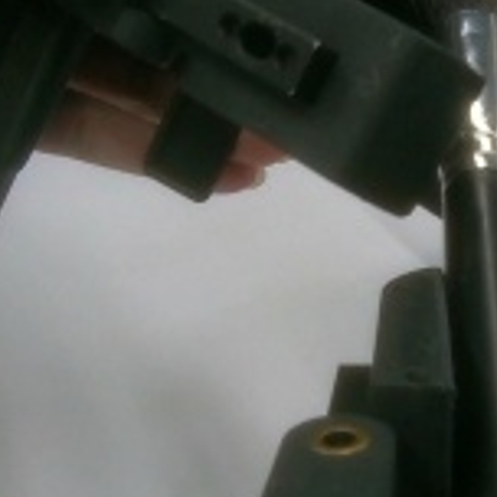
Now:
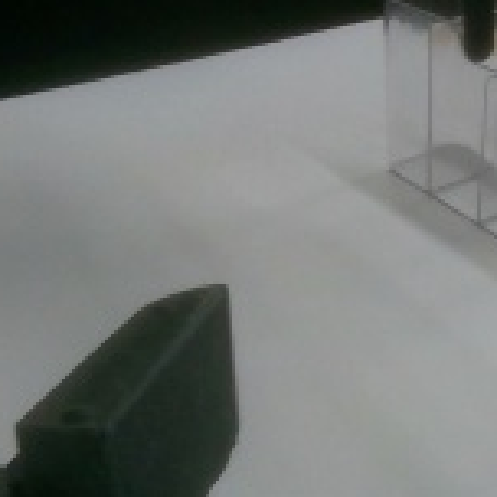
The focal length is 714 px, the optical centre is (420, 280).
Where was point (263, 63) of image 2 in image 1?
hidden
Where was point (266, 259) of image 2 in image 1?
[325, 358]
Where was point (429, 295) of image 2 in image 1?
out of view
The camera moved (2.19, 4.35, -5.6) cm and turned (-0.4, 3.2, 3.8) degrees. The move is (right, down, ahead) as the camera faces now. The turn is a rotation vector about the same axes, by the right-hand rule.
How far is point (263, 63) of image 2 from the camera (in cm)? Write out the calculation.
Same point in image 1: hidden, so can't triangulate
Estimated depth ≈ 56.3 cm
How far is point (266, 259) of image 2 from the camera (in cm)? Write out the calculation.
Same point in image 1: (325, 358)
Lens distortion: small
Without the rotation = (325, 358) rotated by (0.4, -3.2, -3.8) degrees = (289, 361)
Parallax in y = 361 − 259 = 102 px
Pixels from centre = 361 − 280 = 81 px
Depth = (focal length × move down − pixels from centre × move ahead) ÷ parallax = (714 × 4.35 − 81 × (-5.6)) ÷ 102 = (3105.9 − (-453.6)) ÷ 102 = 3559.5 ÷ 102 = 34.9 cm
